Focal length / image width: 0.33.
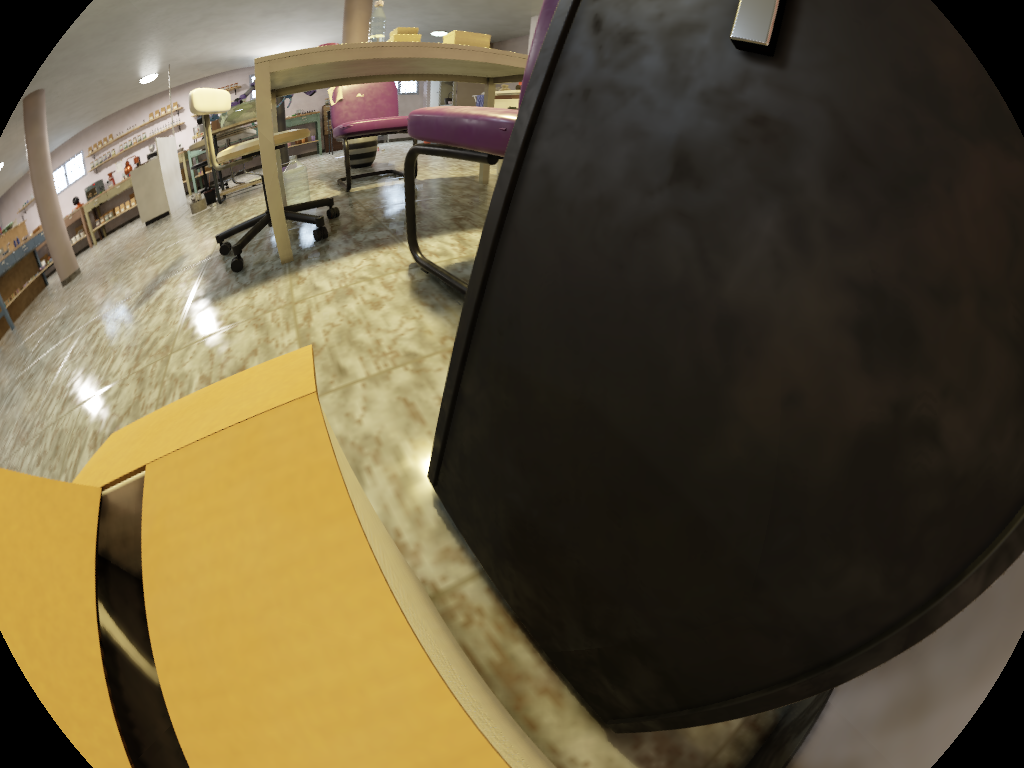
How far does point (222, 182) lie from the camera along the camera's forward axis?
6.943 ft

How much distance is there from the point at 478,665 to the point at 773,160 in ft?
1.63

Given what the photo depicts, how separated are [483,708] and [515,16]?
5.05 metres

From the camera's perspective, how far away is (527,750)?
0.378 feet

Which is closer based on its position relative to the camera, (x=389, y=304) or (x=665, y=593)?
(x=665, y=593)

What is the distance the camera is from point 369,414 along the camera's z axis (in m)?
0.56

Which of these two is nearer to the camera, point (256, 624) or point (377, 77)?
point (256, 624)

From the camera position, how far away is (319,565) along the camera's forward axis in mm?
84

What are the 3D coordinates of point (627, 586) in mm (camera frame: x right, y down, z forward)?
(82, 144, 205)

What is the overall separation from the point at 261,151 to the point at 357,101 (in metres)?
1.65

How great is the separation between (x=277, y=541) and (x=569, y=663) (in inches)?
13.12

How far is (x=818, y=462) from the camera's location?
0.11 meters

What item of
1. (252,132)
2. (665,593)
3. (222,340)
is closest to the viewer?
(665,593)

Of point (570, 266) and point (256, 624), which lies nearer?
point (256, 624)

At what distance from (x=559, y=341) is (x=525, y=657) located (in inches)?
14.15

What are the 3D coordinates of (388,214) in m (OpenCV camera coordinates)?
(-0.580, -0.796, 1.403)

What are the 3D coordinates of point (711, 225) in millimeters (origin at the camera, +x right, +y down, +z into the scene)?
(95, -76, 133)

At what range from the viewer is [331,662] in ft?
0.21

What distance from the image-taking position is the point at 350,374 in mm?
626

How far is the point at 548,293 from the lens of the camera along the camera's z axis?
22.7 centimetres

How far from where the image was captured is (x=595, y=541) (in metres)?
0.23

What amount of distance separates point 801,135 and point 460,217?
1485 millimetres

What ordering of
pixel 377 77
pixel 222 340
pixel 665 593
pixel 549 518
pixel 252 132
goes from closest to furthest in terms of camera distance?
pixel 665 593 → pixel 549 518 → pixel 222 340 → pixel 377 77 → pixel 252 132
